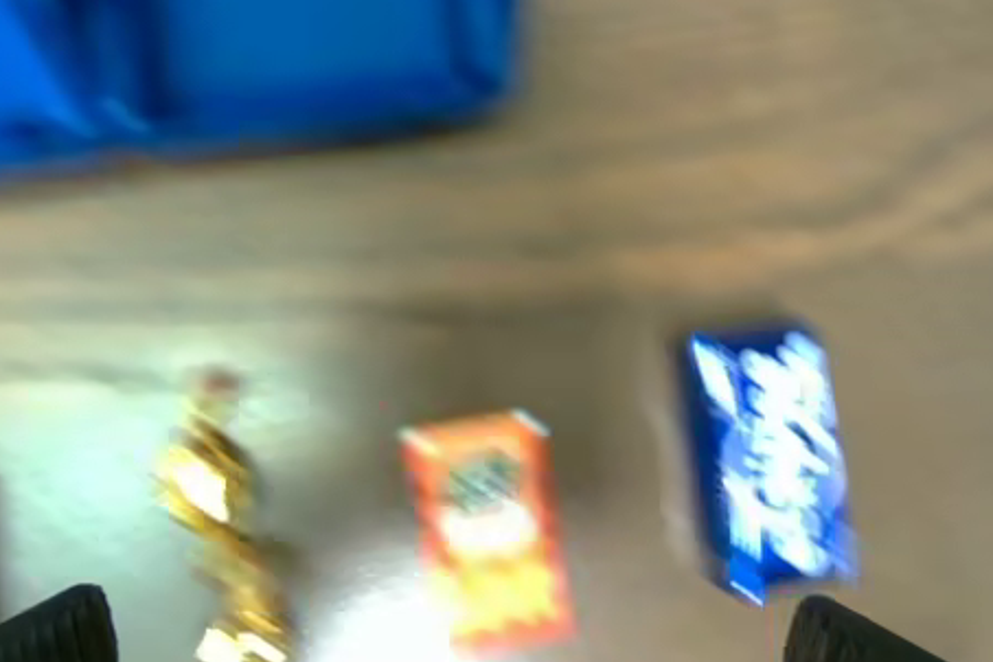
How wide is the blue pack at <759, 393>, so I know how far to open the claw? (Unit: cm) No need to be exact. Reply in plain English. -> Measured across, the blue pack at <759, 393> comes to 4 centimeters.
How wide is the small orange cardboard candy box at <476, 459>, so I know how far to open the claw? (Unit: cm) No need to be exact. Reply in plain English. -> Measured across, the small orange cardboard candy box at <476, 459> comes to 4 centimeters.
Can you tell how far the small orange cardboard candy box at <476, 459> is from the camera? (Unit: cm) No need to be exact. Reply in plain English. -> The depth of the small orange cardboard candy box at <476, 459> is 21 centimeters.
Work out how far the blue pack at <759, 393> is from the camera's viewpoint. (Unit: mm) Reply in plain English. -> The camera is separated from the blue pack at <759, 393> by 207 millimeters.
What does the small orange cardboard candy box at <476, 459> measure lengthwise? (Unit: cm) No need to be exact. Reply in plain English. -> The object referred to as the small orange cardboard candy box at <476, 459> is roughly 7 centimeters long.
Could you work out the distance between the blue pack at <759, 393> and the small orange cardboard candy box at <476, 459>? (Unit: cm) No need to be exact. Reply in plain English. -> The small orange cardboard candy box at <476, 459> lies at a distance from the blue pack at <759, 393> of about 9 centimeters.
